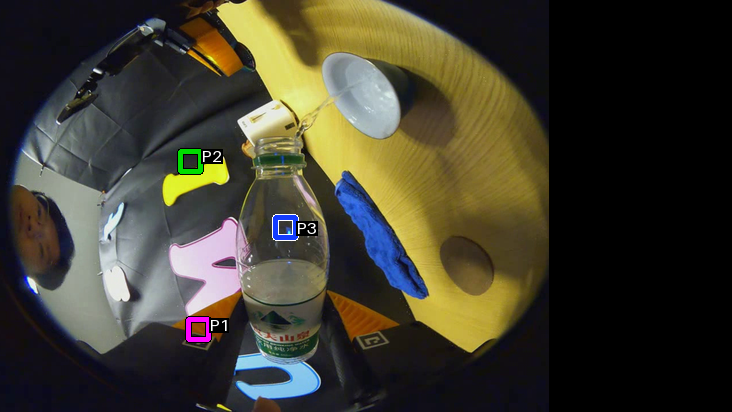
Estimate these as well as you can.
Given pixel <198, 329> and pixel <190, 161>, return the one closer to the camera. Pixel <198, 329>.
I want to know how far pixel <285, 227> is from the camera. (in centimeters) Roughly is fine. 10 cm.
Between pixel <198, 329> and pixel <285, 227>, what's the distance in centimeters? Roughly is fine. 9 cm.
